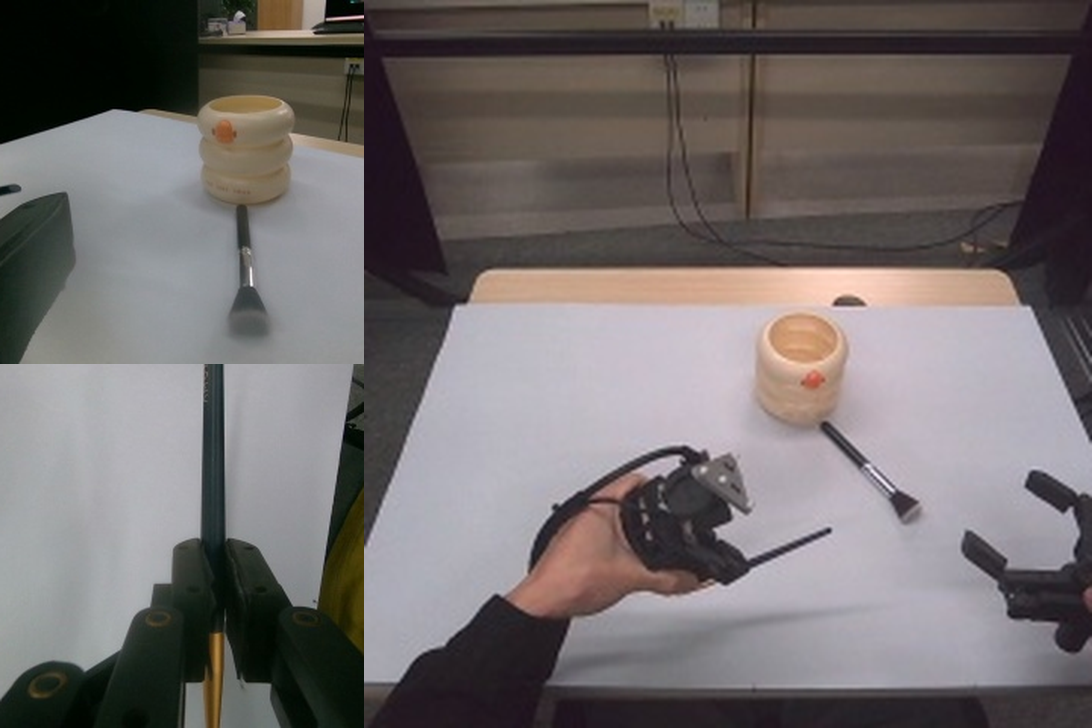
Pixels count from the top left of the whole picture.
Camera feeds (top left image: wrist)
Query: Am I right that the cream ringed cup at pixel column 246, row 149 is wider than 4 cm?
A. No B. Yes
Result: B
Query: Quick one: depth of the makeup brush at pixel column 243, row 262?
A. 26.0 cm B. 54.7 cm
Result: A
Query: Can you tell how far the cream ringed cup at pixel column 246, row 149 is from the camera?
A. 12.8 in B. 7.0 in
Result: A
